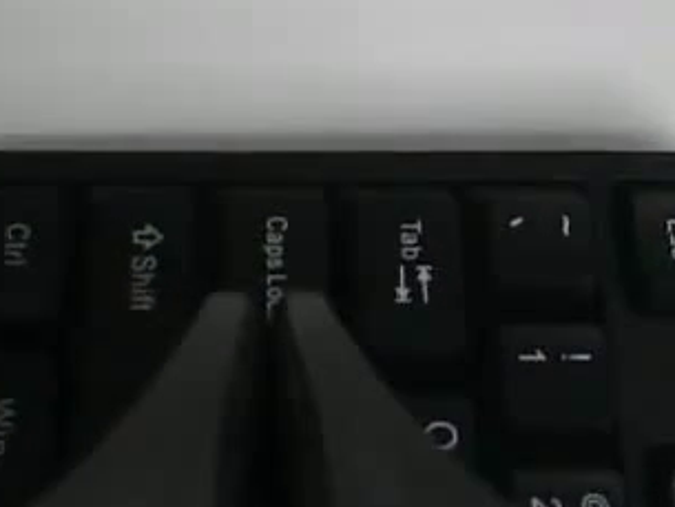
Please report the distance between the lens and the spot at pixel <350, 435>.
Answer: From the lens, the spot at pixel <350, 435> is about 8.7 cm away.
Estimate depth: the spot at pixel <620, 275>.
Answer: The camera's distance to the spot at pixel <620, 275> comes out to 16.1 cm.
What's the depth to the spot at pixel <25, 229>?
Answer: In camera coordinates, the spot at pixel <25, 229> has a depth of 15.5 cm.
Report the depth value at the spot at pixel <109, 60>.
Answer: Along the camera's viewing axis, the spot at pixel <109, 60> is 18.0 cm out.
